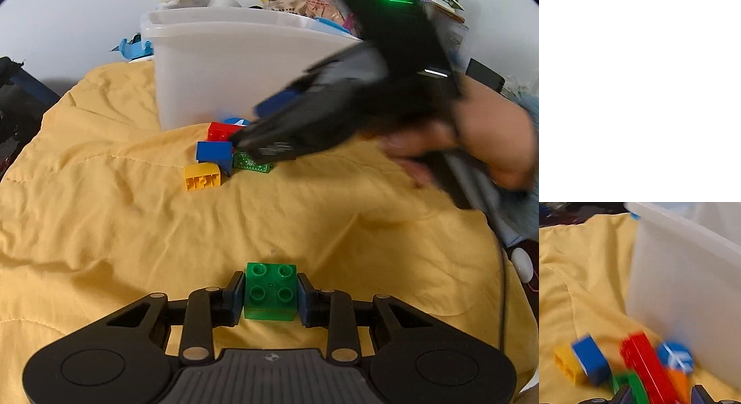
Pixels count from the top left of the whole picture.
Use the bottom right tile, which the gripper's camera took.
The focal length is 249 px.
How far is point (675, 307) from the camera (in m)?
0.22
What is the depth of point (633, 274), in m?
0.23
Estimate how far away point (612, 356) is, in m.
0.22
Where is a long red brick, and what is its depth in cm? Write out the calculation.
Location: (655, 381)
Endpoints: (644, 387), (667, 374)
Size in pixels = √((667 − 644)² + (387 − 374)²) = 26 px
Actual size ≈ 2.1 cm
Depth = focal length × actual size / size in pixels = 249 × 2.1 / 26 = 20.1 cm
